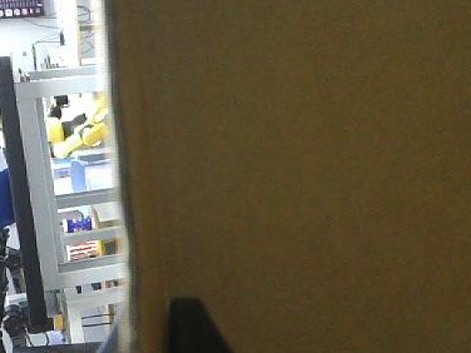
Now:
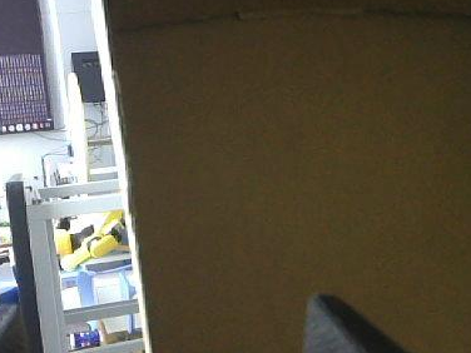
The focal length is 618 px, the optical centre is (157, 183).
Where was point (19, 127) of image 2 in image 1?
[8, 12]
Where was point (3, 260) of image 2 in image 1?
out of view
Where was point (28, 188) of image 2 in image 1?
[17, 69]
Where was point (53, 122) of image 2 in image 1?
[43, 7]
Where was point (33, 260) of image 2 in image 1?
[22, 138]
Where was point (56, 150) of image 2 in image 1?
[48, 38]
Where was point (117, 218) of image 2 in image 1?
[109, 106]
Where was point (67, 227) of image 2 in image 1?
[58, 115]
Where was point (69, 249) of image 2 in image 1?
[61, 137]
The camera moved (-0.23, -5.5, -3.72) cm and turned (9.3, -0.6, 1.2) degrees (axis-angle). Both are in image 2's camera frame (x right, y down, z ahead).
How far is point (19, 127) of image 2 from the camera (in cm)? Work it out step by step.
In image 1: (8, 12)
Lens distortion: small
With the camera's turn undone = (8, 12) rotated by (-9.3, 0.6, -1.2) degrees = (17, 119)
Disparity in y = 119 - 127 = -8 px, too small to triangulate
Depth ~ 543.9 cm
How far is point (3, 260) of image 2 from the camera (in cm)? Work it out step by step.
In image 1: out of view, so can't triangulate
Depth ~ 286.7 cm
